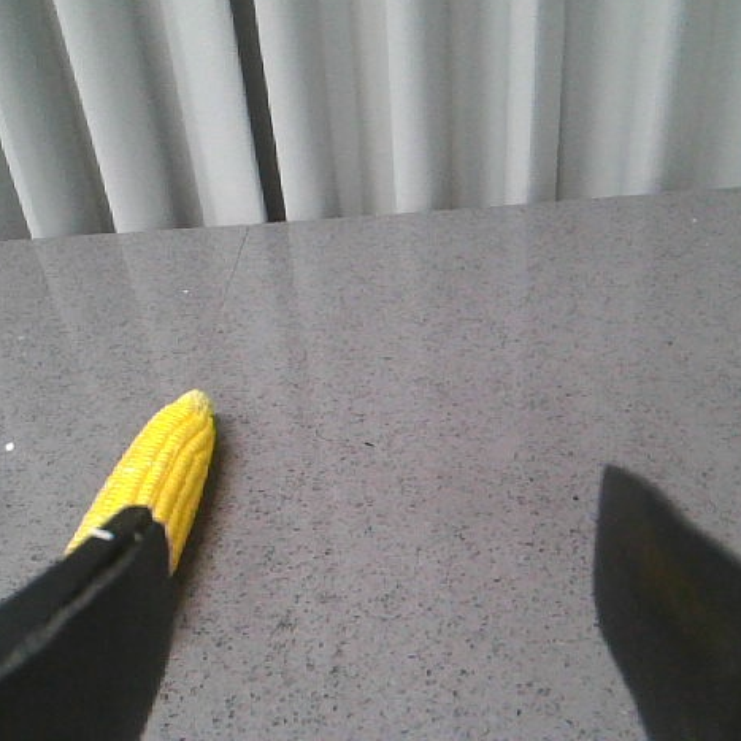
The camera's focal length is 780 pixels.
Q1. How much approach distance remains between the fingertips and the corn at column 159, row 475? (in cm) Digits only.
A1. 25.3

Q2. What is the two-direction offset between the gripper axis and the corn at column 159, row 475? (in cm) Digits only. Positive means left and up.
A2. [11.3, -13.4]

